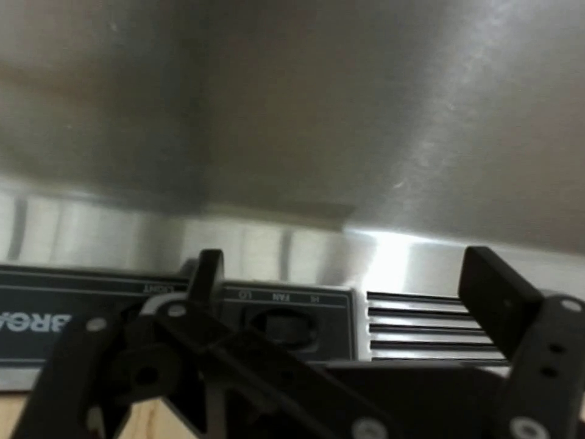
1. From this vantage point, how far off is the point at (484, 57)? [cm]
Its depth is about 12.9 cm.
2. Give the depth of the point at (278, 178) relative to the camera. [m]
I'd estimate 0.159 m.
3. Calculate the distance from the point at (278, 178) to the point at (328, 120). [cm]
Just about 3.0 cm.
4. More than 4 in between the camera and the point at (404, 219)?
yes
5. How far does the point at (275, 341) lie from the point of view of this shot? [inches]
Roughly 6.5 in.
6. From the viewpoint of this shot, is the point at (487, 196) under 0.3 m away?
yes
